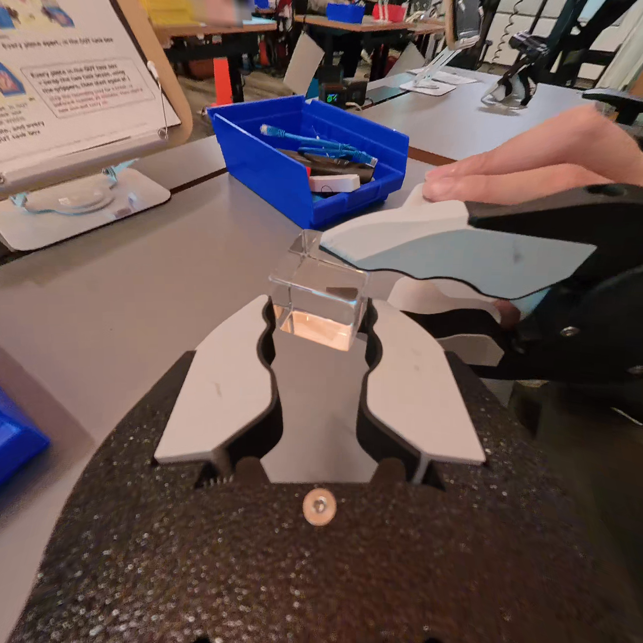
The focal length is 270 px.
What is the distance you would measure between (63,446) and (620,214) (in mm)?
354

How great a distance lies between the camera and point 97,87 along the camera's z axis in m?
0.329

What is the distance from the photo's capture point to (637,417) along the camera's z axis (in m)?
0.233

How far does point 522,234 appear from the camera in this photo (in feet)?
0.288

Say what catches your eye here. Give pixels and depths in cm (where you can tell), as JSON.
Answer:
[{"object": "grey table", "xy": [139, 295], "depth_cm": 32.6}, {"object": "clear cube", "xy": [318, 299]}, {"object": "stand", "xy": [69, 87], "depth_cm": 31.1}, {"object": "blue cable", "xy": [313, 142]}, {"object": "blue bin", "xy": [278, 167], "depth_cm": 38.2}]

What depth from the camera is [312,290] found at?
0.112m

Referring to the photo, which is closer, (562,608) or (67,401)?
(562,608)

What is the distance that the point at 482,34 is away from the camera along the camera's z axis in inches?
115.64

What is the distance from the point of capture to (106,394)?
248mm

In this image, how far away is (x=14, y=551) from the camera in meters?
0.178

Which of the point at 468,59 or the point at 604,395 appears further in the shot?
the point at 468,59

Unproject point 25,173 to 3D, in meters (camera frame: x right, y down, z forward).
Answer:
(-0.313, -0.156, 0.285)

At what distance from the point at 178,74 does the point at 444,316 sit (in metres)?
5.693

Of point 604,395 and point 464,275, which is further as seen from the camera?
point 604,395

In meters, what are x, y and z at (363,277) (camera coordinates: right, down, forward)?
(0.018, -0.019, 0.115)

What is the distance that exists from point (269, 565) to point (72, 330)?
14.16 inches

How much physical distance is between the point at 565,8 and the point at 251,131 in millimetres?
2673

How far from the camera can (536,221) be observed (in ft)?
0.275
